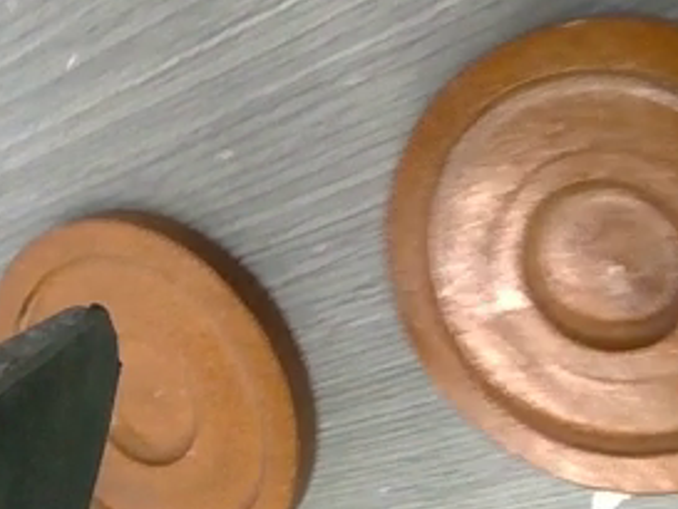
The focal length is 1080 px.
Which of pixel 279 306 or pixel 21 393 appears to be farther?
pixel 279 306

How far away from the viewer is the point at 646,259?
0.23 meters

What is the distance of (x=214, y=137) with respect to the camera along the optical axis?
287 millimetres

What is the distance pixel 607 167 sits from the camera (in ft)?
0.75

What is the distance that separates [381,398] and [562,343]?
0.191 ft

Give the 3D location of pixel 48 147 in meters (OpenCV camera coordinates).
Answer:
(-0.082, -0.031, 0.317)

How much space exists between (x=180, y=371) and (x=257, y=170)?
6.4 centimetres

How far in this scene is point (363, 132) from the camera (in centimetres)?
26.5

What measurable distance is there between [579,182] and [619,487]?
0.241 ft

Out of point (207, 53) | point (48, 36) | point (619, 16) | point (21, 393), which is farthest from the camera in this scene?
point (48, 36)

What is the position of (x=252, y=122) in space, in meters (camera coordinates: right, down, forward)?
(-0.021, -0.034, 0.280)

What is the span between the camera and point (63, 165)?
12.44 inches

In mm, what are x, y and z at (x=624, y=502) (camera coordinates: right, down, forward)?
(70, 61, 259)

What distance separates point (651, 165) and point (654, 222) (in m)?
0.01

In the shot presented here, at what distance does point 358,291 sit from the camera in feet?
0.92

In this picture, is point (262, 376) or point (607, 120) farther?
point (262, 376)

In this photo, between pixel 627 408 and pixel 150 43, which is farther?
pixel 150 43

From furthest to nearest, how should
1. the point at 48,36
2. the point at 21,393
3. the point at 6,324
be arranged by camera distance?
the point at 6,324 → the point at 48,36 → the point at 21,393

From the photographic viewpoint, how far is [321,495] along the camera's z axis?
0.30 meters

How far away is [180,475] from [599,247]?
0.15 metres

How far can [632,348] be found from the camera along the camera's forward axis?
0.24 m

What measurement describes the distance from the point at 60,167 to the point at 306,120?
84 mm

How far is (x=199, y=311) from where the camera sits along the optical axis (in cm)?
29.5
